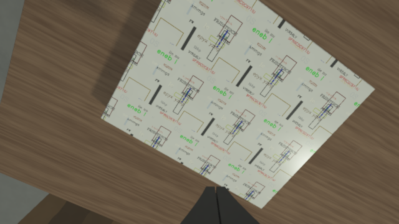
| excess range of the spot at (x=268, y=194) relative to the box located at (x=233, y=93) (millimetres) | 36 |
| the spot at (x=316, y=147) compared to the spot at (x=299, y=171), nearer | spot at (x=316, y=147) |
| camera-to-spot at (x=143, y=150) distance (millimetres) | 247 |
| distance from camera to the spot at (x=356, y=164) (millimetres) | 247 |
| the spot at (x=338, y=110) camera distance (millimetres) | 199 |
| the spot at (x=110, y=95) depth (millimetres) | 226 |
